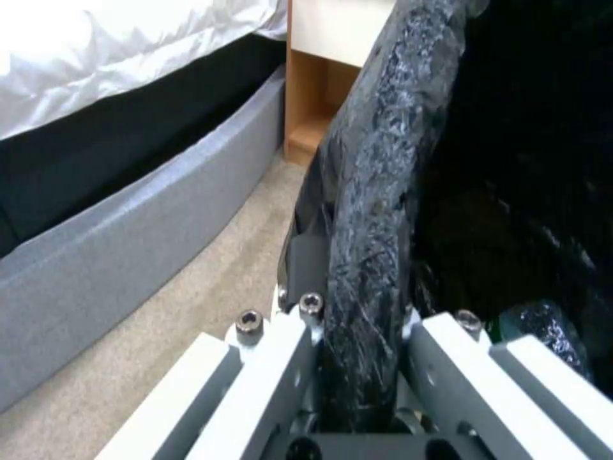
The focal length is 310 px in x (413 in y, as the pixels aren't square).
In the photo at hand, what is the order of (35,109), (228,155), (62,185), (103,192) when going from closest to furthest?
1. (35,109)
2. (62,185)
3. (103,192)
4. (228,155)

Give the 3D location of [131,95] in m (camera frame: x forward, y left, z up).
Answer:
(0.533, 0.301, 0.172)

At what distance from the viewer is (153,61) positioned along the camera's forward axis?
0.52m

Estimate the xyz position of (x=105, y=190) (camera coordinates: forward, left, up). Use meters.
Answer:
(0.541, 0.351, 0.050)

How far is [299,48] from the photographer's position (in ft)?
2.77

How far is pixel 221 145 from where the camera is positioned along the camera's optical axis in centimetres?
70.7

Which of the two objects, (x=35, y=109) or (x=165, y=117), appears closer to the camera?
(x=35, y=109)

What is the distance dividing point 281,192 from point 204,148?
274 millimetres

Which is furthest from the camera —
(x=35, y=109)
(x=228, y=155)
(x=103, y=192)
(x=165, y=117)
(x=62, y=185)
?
(x=228, y=155)

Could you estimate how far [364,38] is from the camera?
0.76 m

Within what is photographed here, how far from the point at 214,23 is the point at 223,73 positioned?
11.0 cm

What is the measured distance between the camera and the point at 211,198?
0.71 metres

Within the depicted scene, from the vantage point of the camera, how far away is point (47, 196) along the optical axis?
46.1 cm

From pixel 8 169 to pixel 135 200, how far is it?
172 millimetres

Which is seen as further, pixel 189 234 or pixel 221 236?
pixel 221 236

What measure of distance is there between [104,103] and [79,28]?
0.12 meters

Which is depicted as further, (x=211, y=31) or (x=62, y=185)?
(x=211, y=31)

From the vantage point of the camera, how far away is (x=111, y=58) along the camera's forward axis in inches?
17.72

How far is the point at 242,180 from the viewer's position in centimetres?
81.8

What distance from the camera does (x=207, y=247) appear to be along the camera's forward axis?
2.421 ft

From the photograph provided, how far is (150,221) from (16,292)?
20.4 centimetres

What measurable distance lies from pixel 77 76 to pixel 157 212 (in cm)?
22.3

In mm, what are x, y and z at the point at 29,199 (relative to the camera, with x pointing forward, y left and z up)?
(441, 398, 31)
